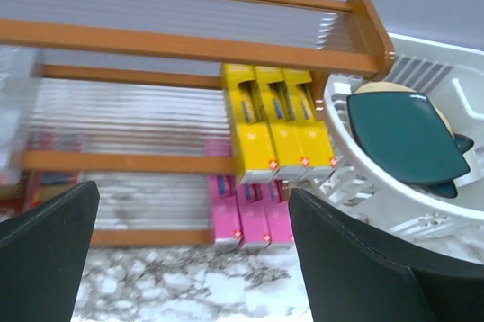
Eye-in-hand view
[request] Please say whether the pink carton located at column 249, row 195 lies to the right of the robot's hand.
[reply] yes
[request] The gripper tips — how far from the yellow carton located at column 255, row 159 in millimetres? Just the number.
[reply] 233
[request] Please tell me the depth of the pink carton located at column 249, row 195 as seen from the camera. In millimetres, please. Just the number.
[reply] 510
